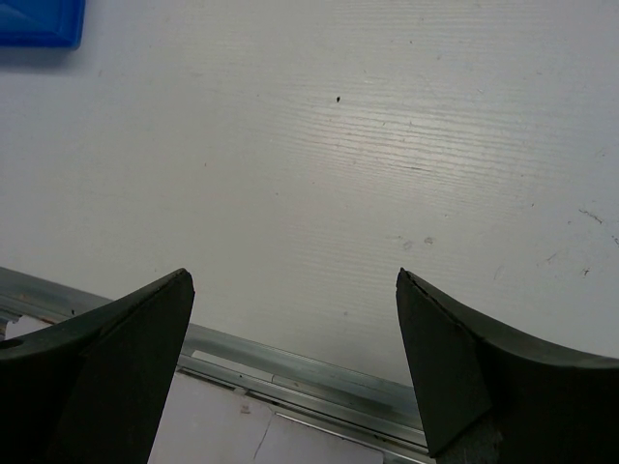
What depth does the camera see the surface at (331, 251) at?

around 28.7 centimetres

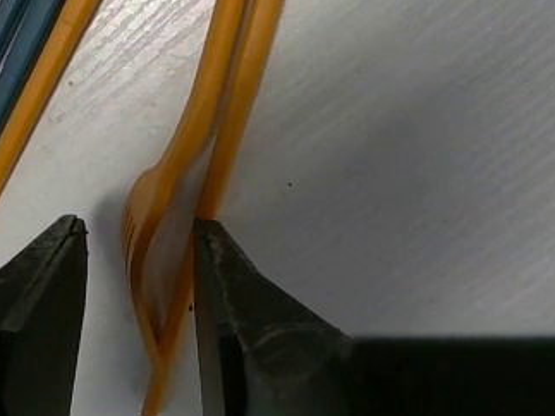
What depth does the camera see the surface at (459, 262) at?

around 15.8 centimetres

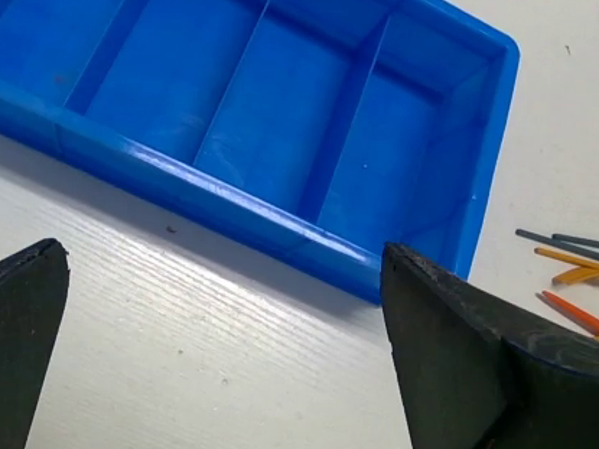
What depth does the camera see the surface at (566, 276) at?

around 47.2 centimetres

